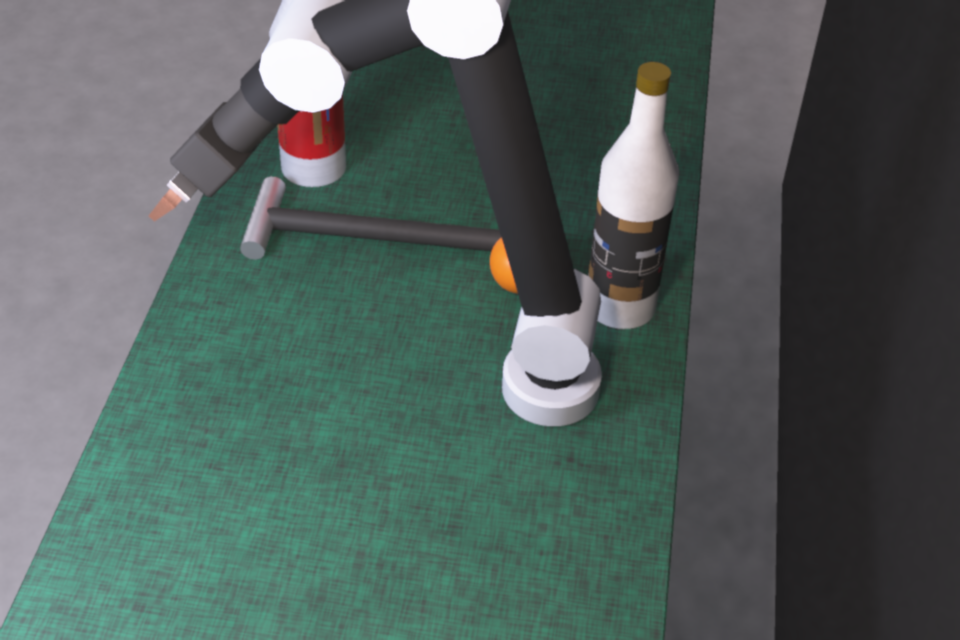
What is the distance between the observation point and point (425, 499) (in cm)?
131.7

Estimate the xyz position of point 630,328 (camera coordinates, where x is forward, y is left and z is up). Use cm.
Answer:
(148.3, -15.9, -0.9)

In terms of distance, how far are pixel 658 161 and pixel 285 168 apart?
0.49m

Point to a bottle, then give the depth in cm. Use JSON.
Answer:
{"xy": [635, 208], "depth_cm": 136.4}

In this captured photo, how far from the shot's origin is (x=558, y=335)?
4.267 ft

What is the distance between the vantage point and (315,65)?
1.19 metres

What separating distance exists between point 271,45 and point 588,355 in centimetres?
40.4

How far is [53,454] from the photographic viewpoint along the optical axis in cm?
228.4

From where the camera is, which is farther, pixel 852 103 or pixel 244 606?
pixel 852 103

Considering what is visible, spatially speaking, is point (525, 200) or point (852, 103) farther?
point (852, 103)

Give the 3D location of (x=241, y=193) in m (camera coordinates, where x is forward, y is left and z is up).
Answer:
(1.616, 0.274, 0.145)

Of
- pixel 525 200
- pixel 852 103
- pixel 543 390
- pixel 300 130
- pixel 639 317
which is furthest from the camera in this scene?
pixel 852 103

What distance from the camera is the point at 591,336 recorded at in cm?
132.2

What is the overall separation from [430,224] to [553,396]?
0.941 feet

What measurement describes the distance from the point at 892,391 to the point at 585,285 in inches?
15.08

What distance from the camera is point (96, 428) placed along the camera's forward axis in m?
1.36

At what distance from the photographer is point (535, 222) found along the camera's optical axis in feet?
4.04

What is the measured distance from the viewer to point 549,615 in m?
1.23
